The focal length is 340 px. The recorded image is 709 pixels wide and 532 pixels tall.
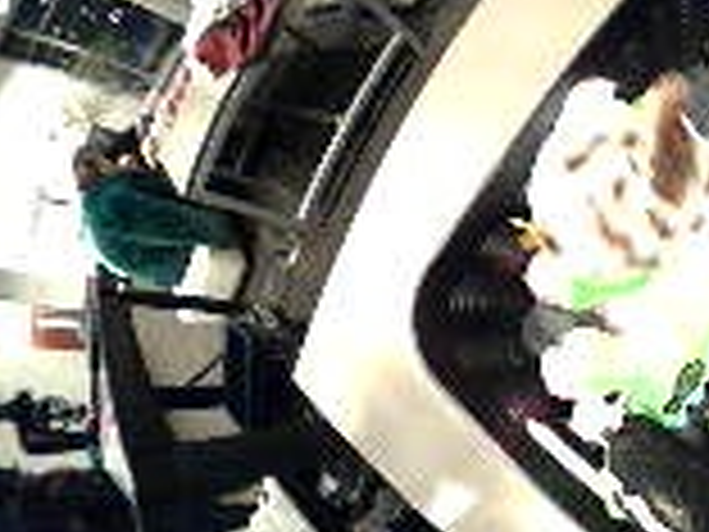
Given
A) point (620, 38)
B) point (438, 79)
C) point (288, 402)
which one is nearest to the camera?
point (620, 38)

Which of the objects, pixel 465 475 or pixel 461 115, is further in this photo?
pixel 461 115

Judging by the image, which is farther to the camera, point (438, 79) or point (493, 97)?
point (438, 79)

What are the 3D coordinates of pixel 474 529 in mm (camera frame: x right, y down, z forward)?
(99, 264, 267)

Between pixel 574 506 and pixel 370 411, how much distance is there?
11.65 inches

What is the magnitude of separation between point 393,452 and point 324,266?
131.4 cm

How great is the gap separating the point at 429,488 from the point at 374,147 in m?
1.467

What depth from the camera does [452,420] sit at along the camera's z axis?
30.8 centimetres

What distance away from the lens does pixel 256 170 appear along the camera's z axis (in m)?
2.342

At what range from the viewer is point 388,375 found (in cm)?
37.9

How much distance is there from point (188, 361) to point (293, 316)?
1353 millimetres

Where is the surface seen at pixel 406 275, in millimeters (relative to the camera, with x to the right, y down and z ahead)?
(57, 10, 384)

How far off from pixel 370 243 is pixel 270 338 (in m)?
0.951

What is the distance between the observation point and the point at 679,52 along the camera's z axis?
17.0cm

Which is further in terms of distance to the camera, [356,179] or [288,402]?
[356,179]

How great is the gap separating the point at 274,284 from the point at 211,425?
1.274m

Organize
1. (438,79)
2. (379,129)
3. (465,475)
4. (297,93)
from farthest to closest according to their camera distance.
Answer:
(297,93) > (379,129) > (438,79) > (465,475)

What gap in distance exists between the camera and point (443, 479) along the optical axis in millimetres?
304

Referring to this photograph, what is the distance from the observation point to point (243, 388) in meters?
1.374

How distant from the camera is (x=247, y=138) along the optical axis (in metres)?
2.337

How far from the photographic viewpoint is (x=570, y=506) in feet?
0.364

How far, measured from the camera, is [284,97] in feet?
7.563

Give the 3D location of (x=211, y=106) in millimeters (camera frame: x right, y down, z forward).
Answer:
(-545, -561, 1219)
